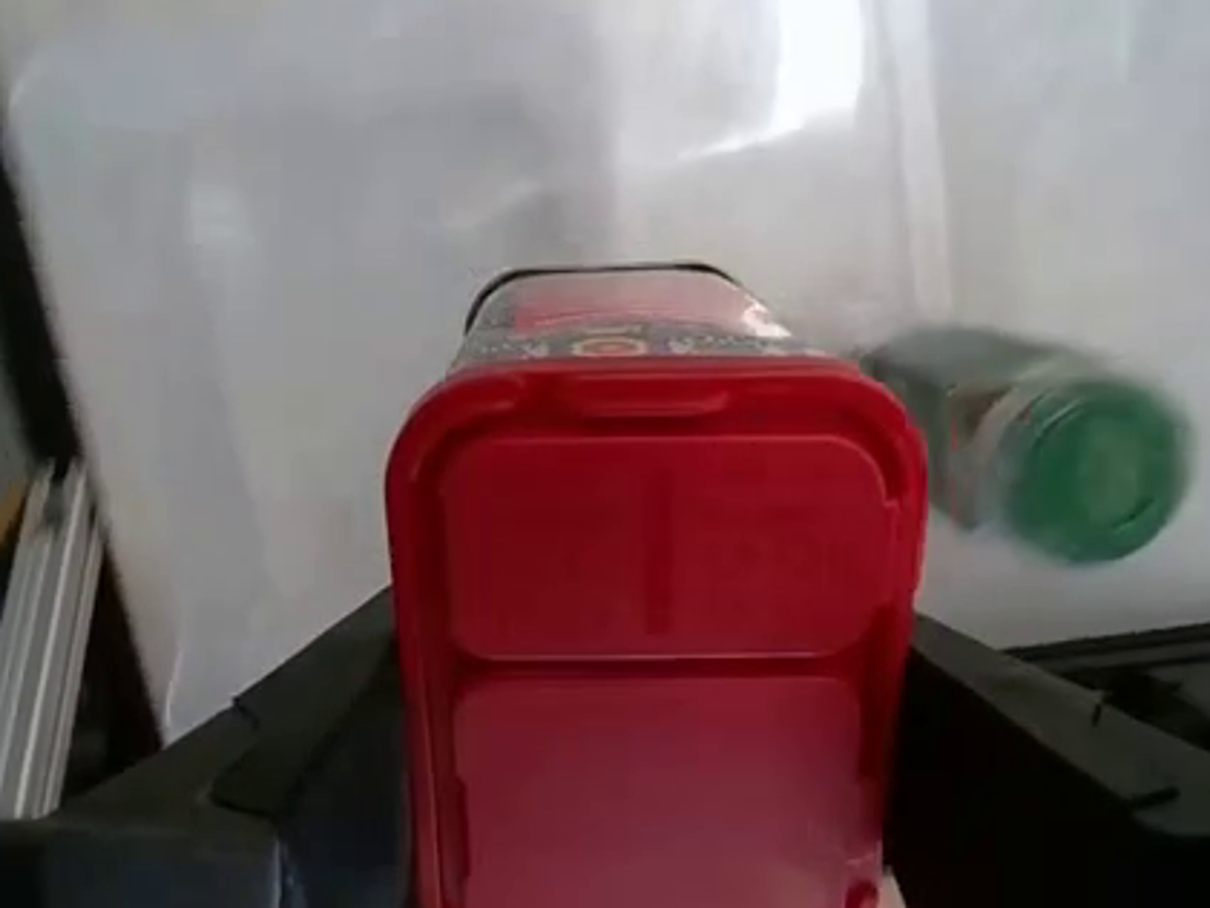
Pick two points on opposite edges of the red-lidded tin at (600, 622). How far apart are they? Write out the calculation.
Actual span ≈ 4.4 cm
Opposite edges: (400, 622), (909, 622)
Apparent span = 909 − 400 = 509 px
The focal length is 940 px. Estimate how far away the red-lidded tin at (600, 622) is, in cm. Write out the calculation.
Depth = focal length × actual span / apparent span = 940 × 4.4 / 509 = 8.1 cm
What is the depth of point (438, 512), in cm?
7.8
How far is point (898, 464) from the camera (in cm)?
7.7
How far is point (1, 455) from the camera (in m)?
0.310
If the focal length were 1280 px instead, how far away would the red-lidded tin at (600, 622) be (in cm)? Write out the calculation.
Depth = focal length × actual span / apparent span = 1280 × 4.4 / 509 = 11.1 cm
